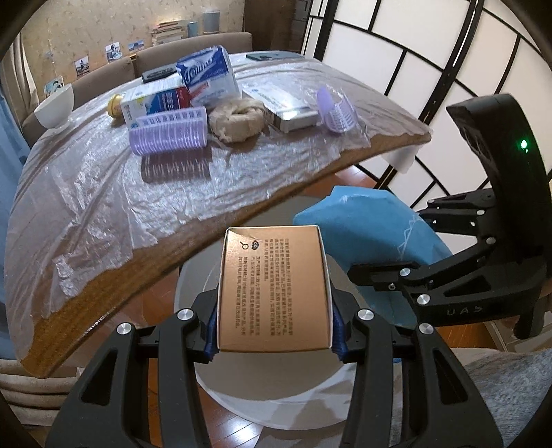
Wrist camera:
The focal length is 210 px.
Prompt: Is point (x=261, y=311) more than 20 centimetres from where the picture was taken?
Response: no

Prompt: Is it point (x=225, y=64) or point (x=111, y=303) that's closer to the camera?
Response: point (x=111, y=303)

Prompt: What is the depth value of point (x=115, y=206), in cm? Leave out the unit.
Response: 13.8

